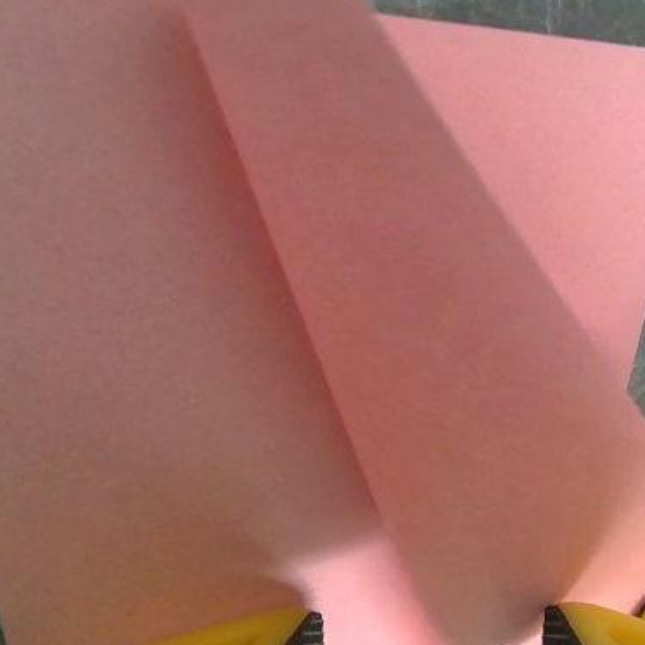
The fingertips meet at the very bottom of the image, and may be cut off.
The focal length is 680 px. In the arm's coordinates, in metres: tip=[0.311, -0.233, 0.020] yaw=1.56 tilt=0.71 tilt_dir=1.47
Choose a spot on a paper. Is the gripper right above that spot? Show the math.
Paper: pixel (163, 469)
Where the gripper would land: (382, 590)
Error right in the image: about -0.026 m
Error up in the image: about 0.035 m
Image right, in the arm's axes = (cos(yaw), sin(yaw)) = (cos(1.56), sin(1.56)) = (0.011, 1.000)
Image up, in the arm's axes = (-sin(yaw), cos(yaw)) = (-1.000, 0.011)
Move = error right * image right + error up * image up = -0.026 * (0.011, 1.000) + 0.035 * (-1.000, 0.011) = (-0.035, -0.026) m
Target = tip + move = (0.311, -0.233) + (-0.035, -0.026) = (0.276, -0.259) m
Distance to move = sqrt((-0.035)^2 + (-0.026)^2) = 0.044 m
Lined up (within 0.02 m)? 0.044 >= 0.02, so no
